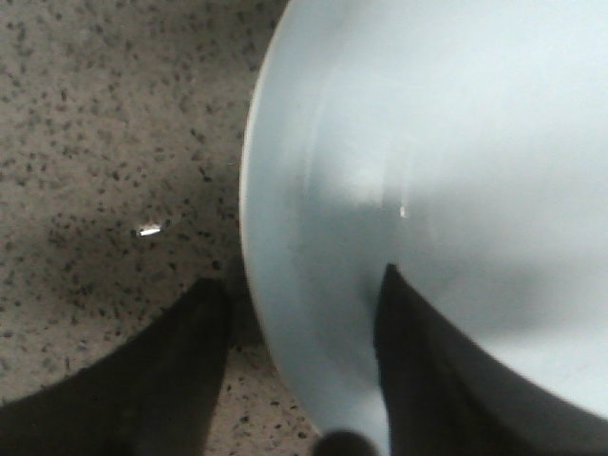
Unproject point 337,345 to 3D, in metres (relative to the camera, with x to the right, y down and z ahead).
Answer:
(0.009, 0.037, 0.125)

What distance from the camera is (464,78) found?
4.65 inches

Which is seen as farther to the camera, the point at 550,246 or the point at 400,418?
the point at 550,246

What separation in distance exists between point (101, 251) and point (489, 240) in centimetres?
10.3

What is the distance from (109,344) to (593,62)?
146 mm

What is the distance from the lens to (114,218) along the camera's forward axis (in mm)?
122

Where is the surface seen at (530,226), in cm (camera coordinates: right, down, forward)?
(6.0, 0.5, 12.5)

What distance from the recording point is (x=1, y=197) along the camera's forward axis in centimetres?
12.1

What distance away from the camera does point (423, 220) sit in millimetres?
124

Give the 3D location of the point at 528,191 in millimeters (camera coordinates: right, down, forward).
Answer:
(59, -4, 123)

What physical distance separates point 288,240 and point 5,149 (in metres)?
0.075

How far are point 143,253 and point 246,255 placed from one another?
28mm

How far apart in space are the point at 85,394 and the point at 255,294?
0.183 feet

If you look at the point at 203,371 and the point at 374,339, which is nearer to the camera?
the point at 203,371

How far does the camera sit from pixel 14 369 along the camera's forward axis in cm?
12.8

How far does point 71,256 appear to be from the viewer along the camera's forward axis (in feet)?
0.405

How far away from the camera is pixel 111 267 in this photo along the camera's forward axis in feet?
0.407

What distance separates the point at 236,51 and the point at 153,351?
7.3 cm

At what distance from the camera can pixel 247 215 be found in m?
0.115

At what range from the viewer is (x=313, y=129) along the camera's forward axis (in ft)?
0.371

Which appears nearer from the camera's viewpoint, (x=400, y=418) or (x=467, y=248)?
(x=400, y=418)
